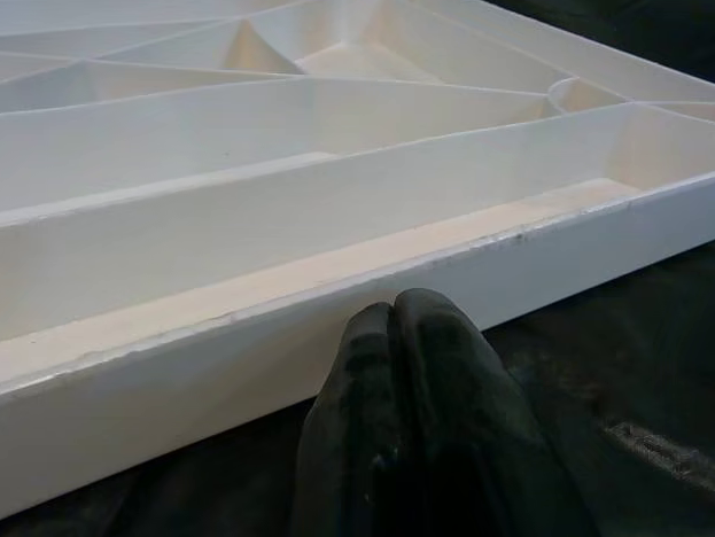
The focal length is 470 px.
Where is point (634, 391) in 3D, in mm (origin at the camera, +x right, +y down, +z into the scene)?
(73, 33, 123)

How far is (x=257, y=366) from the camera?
0.290ft

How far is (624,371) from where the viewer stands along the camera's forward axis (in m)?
0.131

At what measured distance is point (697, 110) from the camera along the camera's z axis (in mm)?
192

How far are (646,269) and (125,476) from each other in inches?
6.54

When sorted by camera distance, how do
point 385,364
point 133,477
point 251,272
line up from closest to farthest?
1. point 385,364
2. point 133,477
3. point 251,272

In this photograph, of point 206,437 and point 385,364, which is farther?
point 206,437

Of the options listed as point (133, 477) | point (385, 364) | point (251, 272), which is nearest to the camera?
point (385, 364)

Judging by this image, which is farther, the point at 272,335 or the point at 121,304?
the point at 121,304

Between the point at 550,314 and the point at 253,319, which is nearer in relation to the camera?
the point at 253,319

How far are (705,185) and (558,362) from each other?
0.072 meters

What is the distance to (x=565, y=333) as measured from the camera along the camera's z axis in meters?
0.136

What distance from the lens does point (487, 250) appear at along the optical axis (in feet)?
0.336

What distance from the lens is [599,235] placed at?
12.5 cm

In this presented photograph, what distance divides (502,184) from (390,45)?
152mm

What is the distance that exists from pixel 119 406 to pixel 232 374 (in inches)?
0.75

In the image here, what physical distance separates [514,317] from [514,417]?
0.253 ft

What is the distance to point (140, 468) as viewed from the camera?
95mm

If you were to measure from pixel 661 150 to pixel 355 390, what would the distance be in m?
0.192

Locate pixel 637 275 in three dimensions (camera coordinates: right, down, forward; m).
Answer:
(0.095, 0.002, 0.157)

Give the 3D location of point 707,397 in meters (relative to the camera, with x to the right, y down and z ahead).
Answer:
(0.092, 0.034, 0.122)

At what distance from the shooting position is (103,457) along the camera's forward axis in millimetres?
86

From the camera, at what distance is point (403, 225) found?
0.504 feet
